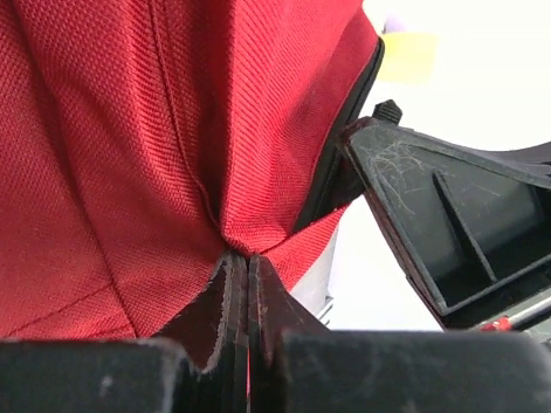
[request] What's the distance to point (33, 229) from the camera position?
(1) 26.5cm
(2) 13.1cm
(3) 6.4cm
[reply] (2) 13.1cm
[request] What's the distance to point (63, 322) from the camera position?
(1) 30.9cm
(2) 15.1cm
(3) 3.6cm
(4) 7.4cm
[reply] (2) 15.1cm
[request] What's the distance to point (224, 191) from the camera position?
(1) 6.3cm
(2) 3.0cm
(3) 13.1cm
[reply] (3) 13.1cm
